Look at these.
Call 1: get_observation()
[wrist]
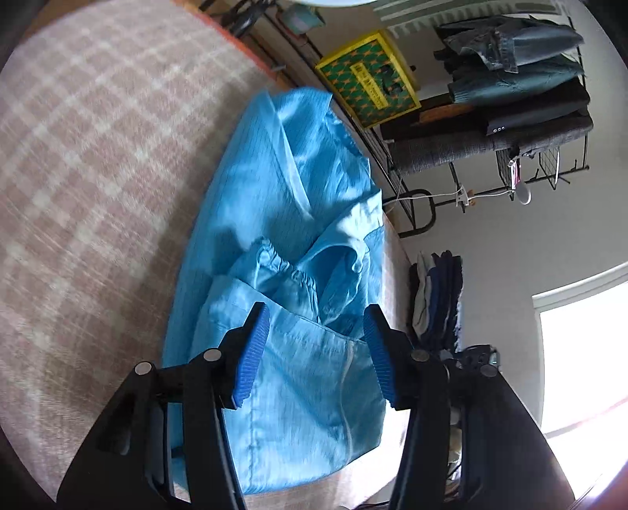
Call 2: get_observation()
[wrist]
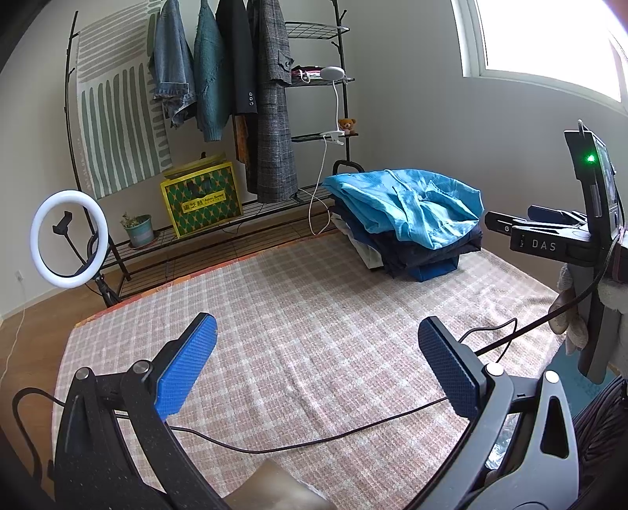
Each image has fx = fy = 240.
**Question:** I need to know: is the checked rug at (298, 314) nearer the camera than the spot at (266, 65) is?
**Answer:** yes

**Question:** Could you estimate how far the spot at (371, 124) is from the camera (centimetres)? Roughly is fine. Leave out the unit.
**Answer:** 147

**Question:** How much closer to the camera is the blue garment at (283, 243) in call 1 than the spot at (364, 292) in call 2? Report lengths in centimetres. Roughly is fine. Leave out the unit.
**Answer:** 24

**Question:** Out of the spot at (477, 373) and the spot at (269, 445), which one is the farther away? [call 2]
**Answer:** spot at (269, 445)

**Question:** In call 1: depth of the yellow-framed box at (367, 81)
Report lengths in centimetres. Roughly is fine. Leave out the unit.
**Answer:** 69

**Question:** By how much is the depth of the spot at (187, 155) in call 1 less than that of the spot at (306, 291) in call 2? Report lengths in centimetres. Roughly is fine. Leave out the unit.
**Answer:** 31

